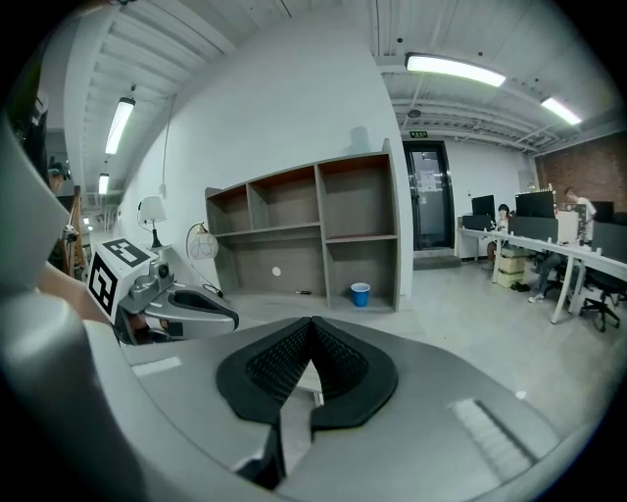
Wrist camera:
What's the depth of point 363,306 in this frame (centimetres)? Answer in JSON.

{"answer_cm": 55.2}

Distance, point 356,321 to point 375,225 (centimetres)? Answer in JSON.

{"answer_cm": 37.4}

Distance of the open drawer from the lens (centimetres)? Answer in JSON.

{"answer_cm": null}

Give the pixel coordinates of the cup. Answer in JSON.

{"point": [361, 293]}

